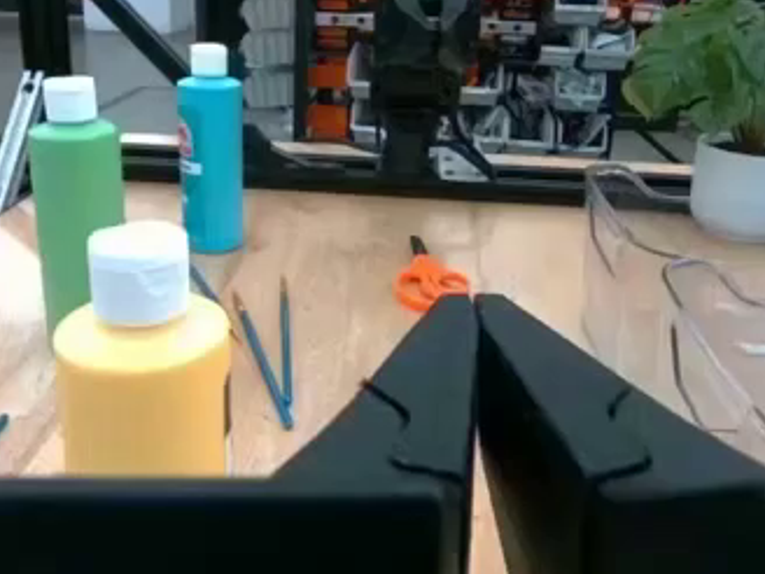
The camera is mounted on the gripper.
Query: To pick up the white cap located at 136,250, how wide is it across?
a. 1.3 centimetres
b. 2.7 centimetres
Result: b
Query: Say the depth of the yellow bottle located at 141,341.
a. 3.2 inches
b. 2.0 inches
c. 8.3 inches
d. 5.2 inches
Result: c
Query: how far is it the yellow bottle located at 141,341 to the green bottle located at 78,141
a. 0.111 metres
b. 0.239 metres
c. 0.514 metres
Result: b
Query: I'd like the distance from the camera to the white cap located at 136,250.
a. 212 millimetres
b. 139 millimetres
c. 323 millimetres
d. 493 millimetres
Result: a
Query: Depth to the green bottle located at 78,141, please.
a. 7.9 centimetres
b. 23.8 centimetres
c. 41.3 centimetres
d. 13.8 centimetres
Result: c
